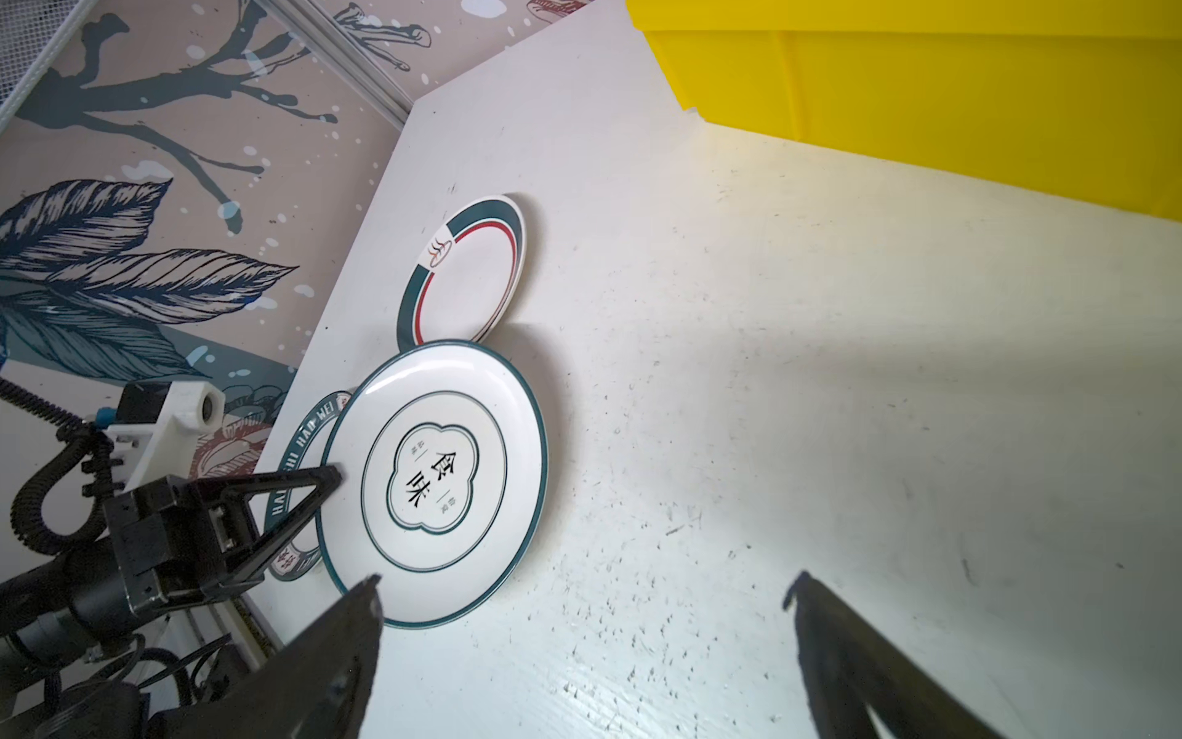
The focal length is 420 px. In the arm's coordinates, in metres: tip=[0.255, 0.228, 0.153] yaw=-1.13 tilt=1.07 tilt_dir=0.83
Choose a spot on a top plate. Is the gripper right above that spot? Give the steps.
Top plate: at (462, 286)
Spot straight below the gripper: (753, 596)
Offset right in the picture ≈ -0.237 m
Offset up in the picture ≈ 0.262 m
Picture right, in the arm's axes = (cos(yaw), sin(yaw)) = (cos(-1.13), sin(-1.13)) = (0.427, -0.904)
Picture up, in the arm's axes = (-sin(yaw), cos(yaw)) = (0.904, 0.427)
Move = offset right · picture right + offset up · picture up = -0.237 · (0.427, -0.904) + 0.262 · (0.904, 0.427) = (0.136, 0.326) m
Goal = tip + move = (0.255, 0.228) + (0.136, 0.326) = (0.391, 0.554) m
Length of the move = √(0.136² + 0.326²) = 0.353 m
Lined up (within 0.02 m)? 0.353 ≥ 0.02, so no
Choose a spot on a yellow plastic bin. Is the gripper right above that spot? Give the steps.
Yellow plastic bin: at (1032, 93)
Spot straight below the gripper: (753, 596)
Offset right in the picture ≈ 0.145 m
Offset up in the picture ≈ 0.153 m
Picture right, in the arm's axes = (cos(yaw), sin(yaw)) = (cos(-1.13), sin(-1.13)) = (0.427, -0.904)
Picture up, in the arm's axes = (-sin(yaw), cos(yaw)) = (0.904, 0.427)
Move = offset right · picture right + offset up · picture up = 0.145 · (0.427, -0.904) + 0.153 · (0.904, 0.427) = (0.200, -0.066) m
Goal = tip + move = (0.255, 0.228) + (0.200, -0.066) = (0.455, 0.162) m
Length of the move = √(0.200² + (-0.066)²) = 0.211 m
Lined up (within 0.02 m)? 0.211 ≥ 0.02, so no
